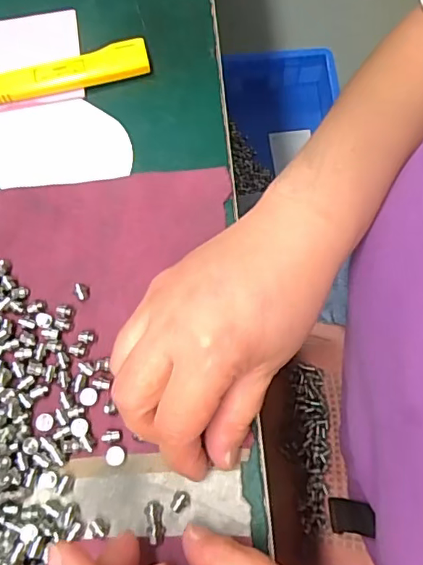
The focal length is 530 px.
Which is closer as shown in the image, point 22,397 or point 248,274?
point 248,274

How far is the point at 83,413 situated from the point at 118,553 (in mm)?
67

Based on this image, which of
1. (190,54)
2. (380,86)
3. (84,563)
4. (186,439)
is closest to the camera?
(84,563)

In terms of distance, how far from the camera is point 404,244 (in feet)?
0.778

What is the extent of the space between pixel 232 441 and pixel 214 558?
47mm

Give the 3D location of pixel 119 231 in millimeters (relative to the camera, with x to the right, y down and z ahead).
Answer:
(-51, -29, 292)

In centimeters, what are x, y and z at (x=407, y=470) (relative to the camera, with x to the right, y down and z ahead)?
(8.3, 7.9, 22.9)

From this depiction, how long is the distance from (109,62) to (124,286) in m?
0.139

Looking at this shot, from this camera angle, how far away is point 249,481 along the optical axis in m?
0.262

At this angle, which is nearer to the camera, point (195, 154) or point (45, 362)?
point (45, 362)

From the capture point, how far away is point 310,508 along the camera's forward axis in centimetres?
48.2

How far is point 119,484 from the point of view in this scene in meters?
0.263

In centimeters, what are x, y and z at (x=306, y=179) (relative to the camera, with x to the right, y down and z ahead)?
(4.6, -5.0, 25.6)

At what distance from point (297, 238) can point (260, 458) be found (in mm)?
109

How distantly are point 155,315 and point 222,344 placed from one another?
3.5 cm

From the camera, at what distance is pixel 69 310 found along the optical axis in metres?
0.284

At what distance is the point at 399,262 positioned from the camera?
0.239 m

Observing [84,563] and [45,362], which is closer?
[84,563]

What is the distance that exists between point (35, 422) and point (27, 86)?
0.192 meters

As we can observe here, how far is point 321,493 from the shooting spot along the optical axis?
0.488 meters

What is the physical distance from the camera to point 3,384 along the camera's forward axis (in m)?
0.273

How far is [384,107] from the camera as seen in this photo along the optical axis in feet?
0.915

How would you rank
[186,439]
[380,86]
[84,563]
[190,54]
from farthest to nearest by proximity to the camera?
[190,54], [380,86], [186,439], [84,563]
